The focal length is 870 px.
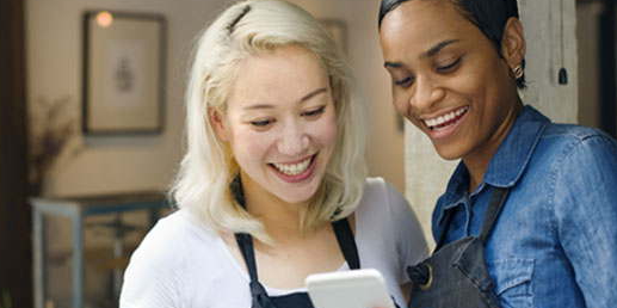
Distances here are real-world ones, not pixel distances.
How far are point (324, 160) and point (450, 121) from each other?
1.00ft

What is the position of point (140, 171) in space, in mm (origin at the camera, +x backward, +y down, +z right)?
(-5263, 104, -1022)

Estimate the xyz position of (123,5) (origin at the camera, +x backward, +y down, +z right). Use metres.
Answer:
(-5.13, -0.88, -1.09)

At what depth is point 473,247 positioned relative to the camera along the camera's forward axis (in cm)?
123

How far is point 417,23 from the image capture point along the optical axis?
1239mm

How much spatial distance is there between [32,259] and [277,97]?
3571mm

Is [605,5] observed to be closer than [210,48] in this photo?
No

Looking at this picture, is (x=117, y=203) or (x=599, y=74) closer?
(x=117, y=203)

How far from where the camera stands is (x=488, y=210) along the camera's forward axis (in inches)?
48.9

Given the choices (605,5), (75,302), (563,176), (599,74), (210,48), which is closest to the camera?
(563,176)

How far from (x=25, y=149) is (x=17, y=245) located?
51 centimetres

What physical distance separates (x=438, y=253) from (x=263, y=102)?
381mm

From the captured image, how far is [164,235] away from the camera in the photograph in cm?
152

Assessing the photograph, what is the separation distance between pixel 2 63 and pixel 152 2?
3.62 ft

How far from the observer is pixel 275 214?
1.61 metres

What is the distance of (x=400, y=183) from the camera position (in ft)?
21.8

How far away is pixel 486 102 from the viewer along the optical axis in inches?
49.4

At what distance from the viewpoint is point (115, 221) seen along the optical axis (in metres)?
3.31

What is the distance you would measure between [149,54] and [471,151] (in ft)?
13.7

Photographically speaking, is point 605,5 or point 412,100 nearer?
point 412,100

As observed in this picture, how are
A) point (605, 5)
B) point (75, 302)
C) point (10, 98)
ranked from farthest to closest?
point (605, 5), point (10, 98), point (75, 302)

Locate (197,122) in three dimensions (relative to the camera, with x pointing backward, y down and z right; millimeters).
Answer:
(-1560, -57, -199)

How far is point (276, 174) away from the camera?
1483 millimetres
